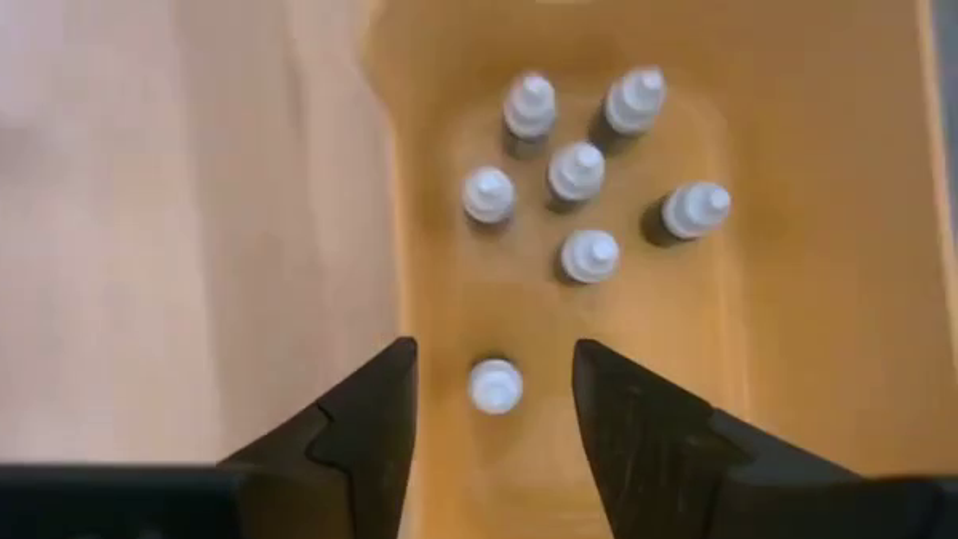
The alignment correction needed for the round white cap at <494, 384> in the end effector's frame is 0.2 inches to the right and 1.2 inches down.
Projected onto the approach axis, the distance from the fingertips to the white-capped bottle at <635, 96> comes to 3.1 inches.
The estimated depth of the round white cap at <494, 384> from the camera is 6.4 inches.
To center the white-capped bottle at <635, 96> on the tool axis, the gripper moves 2.0 inches to the right and 2.1 inches up.
